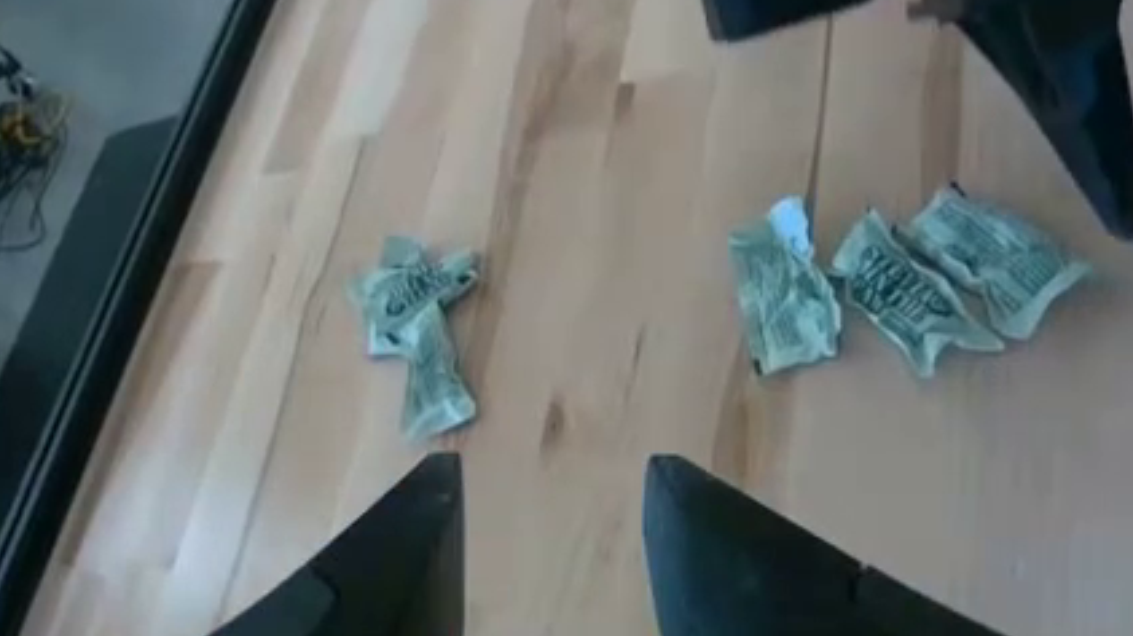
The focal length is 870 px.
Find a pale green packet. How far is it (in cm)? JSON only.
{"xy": [787, 307], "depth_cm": 28.1}
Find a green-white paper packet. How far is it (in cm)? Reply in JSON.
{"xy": [903, 293], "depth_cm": 26.0}
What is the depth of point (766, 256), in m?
0.293
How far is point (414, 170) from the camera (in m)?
0.418
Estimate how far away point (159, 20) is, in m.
2.734
